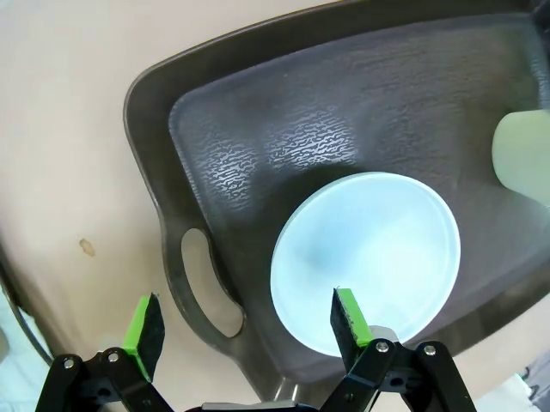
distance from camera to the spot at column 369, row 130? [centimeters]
I'd say 19.8 centimeters.
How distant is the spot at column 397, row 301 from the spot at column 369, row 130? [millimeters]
I get 112 millimeters.
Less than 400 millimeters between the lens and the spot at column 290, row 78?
Yes
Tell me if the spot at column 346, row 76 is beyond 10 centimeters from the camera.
Yes
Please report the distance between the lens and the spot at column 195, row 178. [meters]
It's roughly 0.200 meters from the lens.
